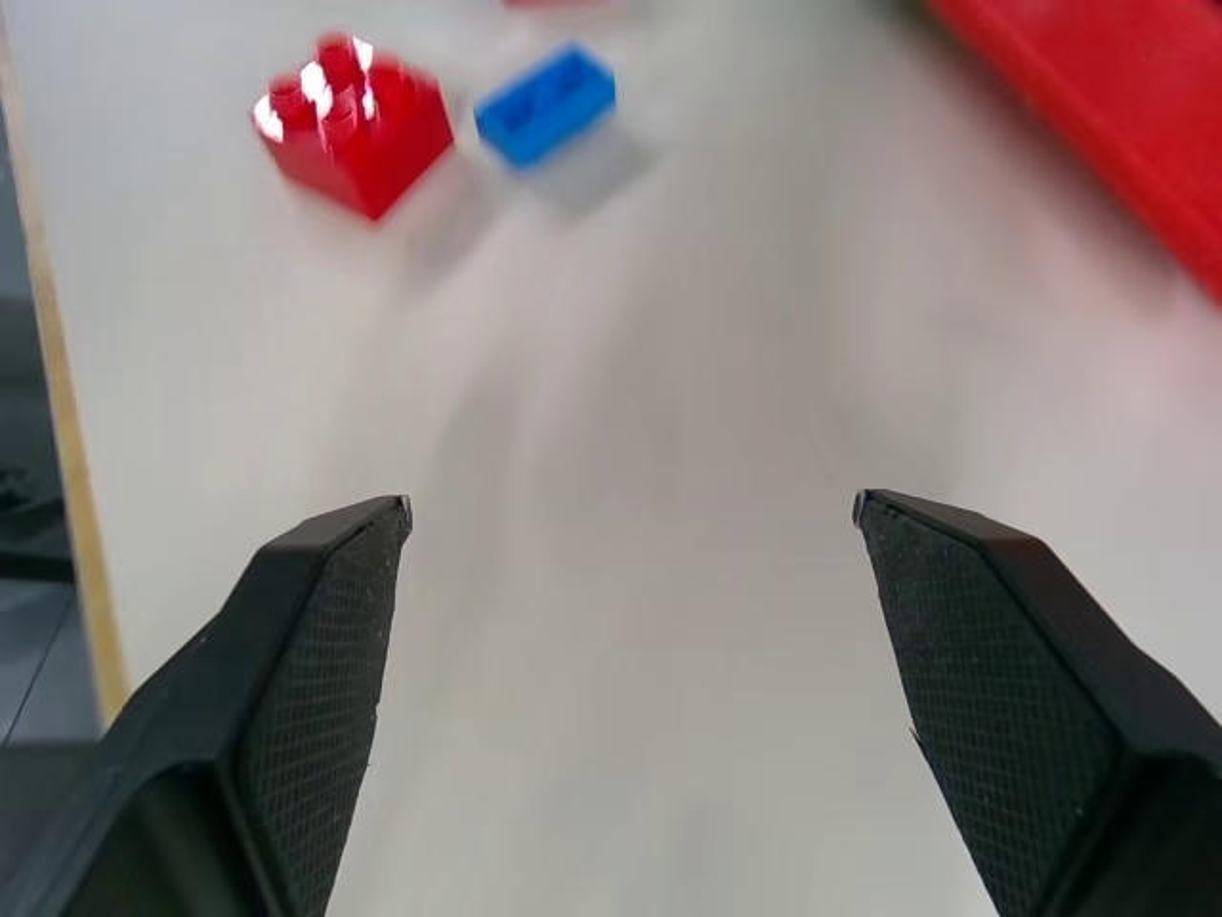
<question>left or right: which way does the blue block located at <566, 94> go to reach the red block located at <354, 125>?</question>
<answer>left</answer>
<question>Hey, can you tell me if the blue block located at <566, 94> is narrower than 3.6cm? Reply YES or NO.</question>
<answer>YES</answer>
